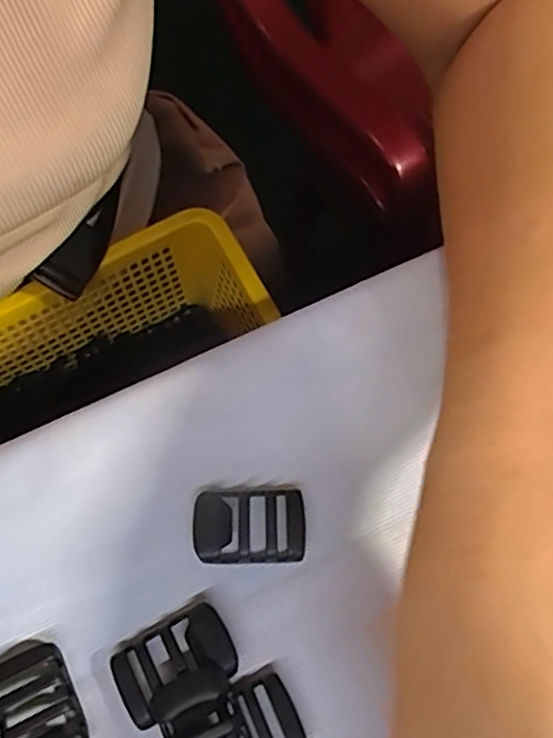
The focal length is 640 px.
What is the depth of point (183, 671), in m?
0.20
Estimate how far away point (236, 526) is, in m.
0.22
